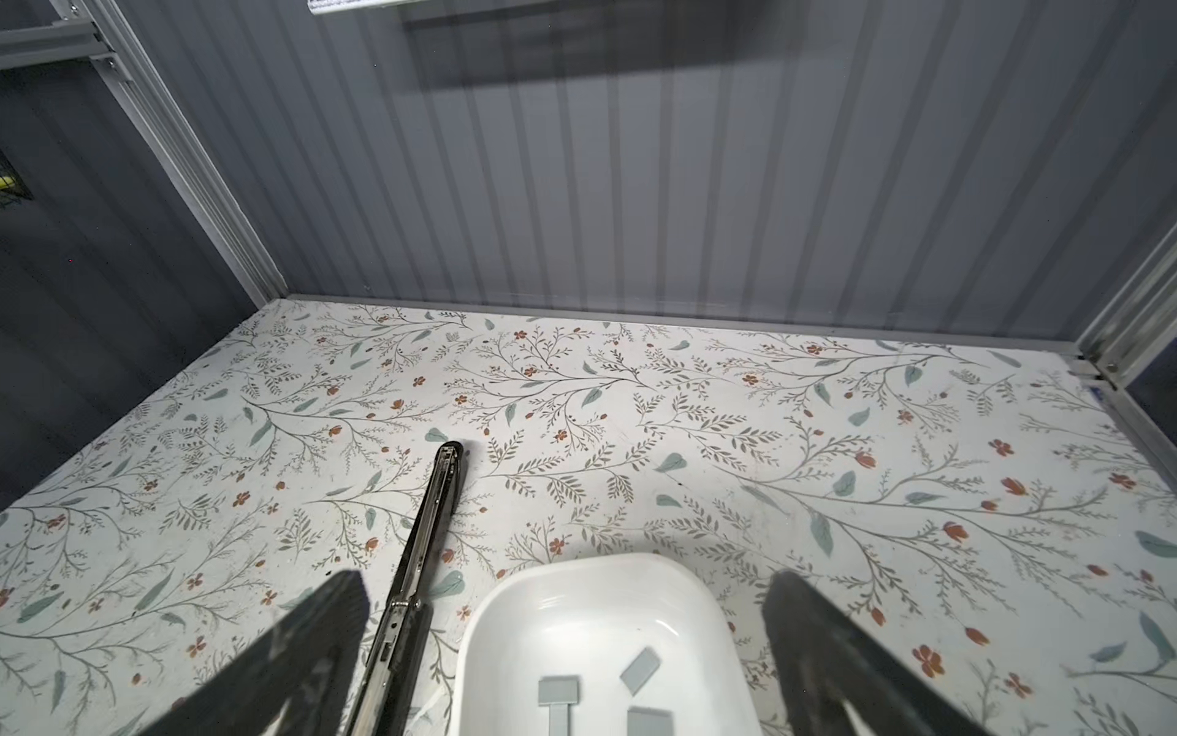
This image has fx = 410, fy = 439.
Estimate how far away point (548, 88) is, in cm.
45.8
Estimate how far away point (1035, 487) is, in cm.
34.3
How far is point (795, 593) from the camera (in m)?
0.083
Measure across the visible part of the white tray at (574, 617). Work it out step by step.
True span ≈ 16.2 cm
Edge pixels: (461, 644), (733, 644)
Span in pixels = 733 - 461 = 272 px
